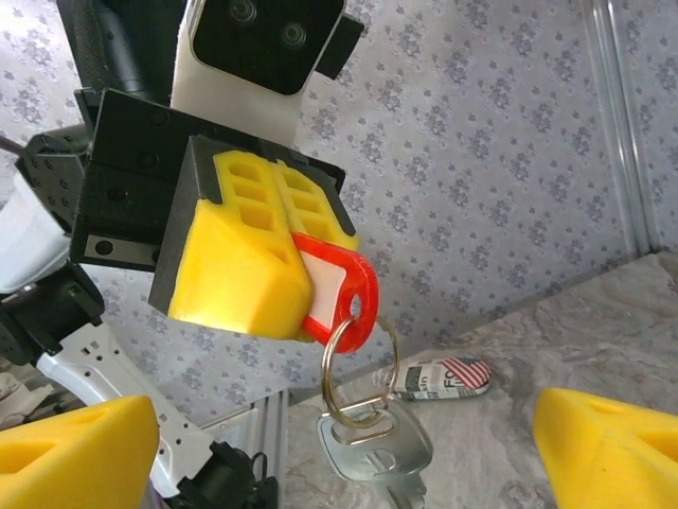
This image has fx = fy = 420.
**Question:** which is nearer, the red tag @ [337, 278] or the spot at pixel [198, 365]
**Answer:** the red tag @ [337, 278]

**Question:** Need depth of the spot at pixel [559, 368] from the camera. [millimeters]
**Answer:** 569 millimeters

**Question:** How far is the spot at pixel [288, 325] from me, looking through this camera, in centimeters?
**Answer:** 10.1 centimeters

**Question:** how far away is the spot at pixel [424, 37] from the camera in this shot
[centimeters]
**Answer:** 64.5 centimeters

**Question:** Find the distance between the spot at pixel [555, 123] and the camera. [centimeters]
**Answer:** 70.4 centimeters

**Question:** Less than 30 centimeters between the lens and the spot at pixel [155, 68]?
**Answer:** yes

